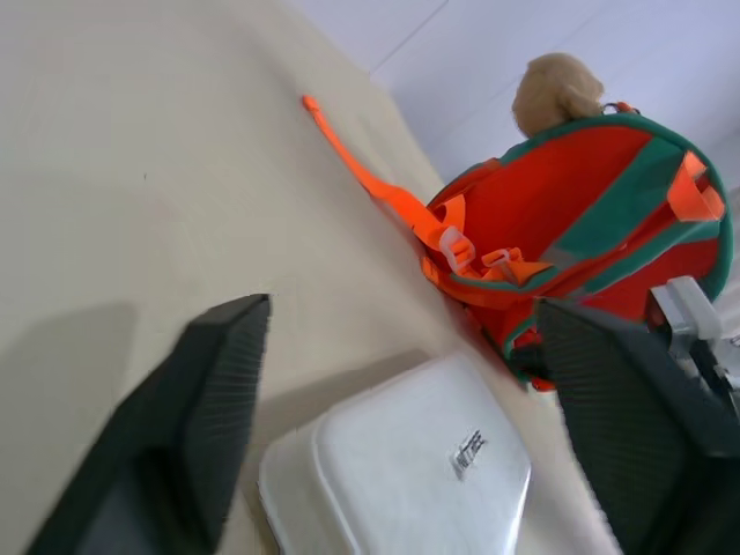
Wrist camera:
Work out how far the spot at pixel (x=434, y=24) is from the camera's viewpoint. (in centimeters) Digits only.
84.2
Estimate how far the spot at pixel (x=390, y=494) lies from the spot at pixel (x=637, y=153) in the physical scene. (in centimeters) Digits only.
37.2
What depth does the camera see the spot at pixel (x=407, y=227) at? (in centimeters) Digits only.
47.7
